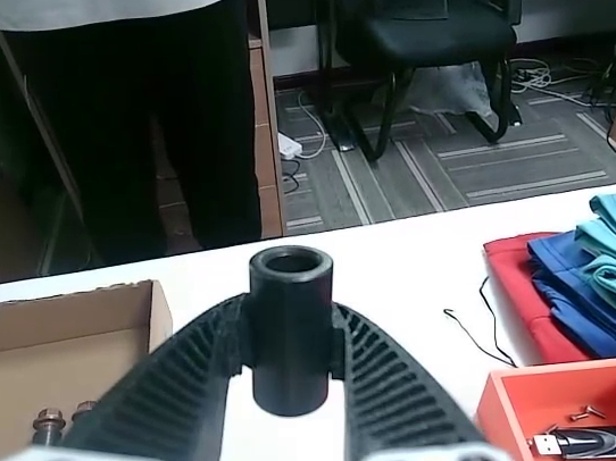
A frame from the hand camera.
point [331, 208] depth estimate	59 inches
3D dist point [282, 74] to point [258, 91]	31 inches
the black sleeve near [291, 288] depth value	5 inches
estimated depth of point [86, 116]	32 inches
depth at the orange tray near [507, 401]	12 inches
